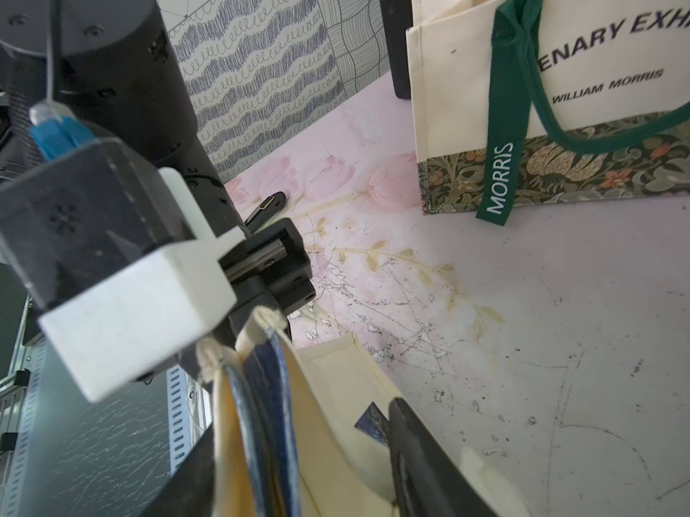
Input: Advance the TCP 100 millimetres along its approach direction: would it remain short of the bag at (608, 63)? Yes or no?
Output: yes
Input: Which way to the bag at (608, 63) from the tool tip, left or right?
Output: right
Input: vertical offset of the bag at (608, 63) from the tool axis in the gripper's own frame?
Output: up by 114 millimetres
